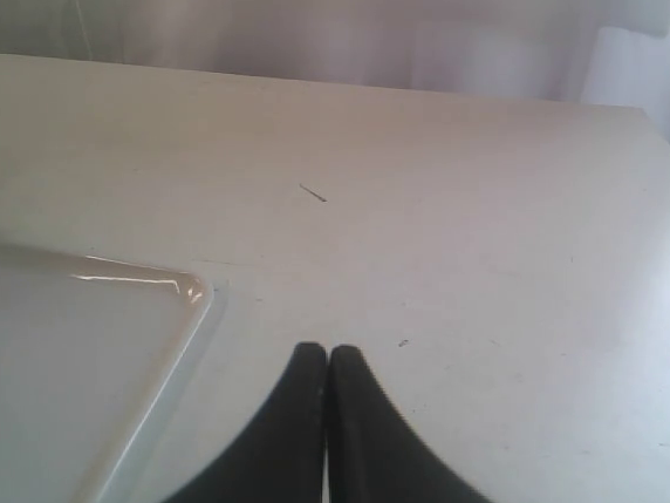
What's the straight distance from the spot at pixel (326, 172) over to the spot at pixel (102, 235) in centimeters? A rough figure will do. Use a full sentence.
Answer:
The spot at pixel (326, 172) and the spot at pixel (102, 235) sit about 19 cm from each other.
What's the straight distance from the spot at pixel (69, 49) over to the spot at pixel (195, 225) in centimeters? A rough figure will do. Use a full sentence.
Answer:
The spot at pixel (69, 49) and the spot at pixel (195, 225) sit about 44 cm from each other.
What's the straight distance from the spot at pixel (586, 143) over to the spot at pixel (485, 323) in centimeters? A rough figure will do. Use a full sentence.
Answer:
The spot at pixel (586, 143) and the spot at pixel (485, 323) sit about 28 cm from each other.
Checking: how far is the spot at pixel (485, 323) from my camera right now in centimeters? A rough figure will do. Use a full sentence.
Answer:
The distance between the camera and the spot at pixel (485, 323) comes out to 35 cm.
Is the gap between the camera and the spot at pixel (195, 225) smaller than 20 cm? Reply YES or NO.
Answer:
NO
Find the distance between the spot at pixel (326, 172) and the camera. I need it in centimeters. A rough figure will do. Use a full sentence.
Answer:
From the look of it, the spot at pixel (326, 172) is 50 cm from the camera.
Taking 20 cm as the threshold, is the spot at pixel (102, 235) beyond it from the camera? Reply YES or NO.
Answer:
YES
